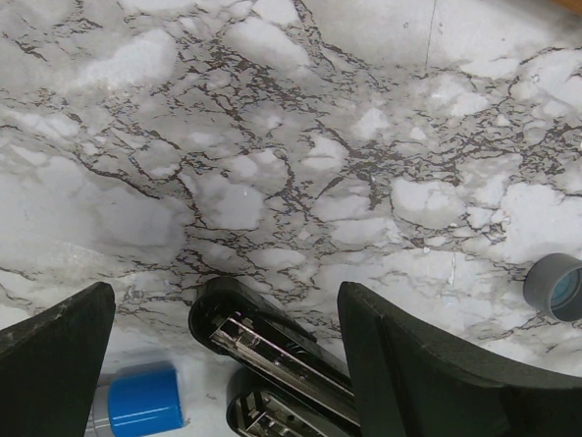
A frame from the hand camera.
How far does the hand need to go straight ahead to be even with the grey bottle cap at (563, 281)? 4.3 cm
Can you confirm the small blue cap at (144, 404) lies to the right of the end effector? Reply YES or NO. NO
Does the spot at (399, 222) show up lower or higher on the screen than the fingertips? higher
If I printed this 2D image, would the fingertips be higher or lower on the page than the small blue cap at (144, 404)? higher
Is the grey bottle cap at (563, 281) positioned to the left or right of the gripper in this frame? right
